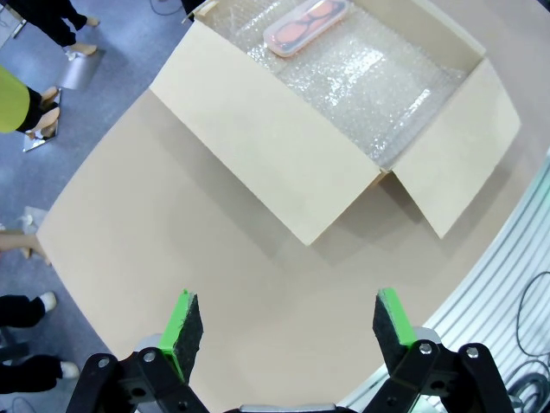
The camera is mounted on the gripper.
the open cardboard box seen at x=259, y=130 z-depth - 38.4 cm
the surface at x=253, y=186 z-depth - 39.4 cm
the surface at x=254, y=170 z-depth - 39.1 cm
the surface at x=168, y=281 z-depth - 45.7 cm
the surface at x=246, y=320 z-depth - 43.9 cm
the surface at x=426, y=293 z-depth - 41.5 cm
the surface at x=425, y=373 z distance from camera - 7.7 cm
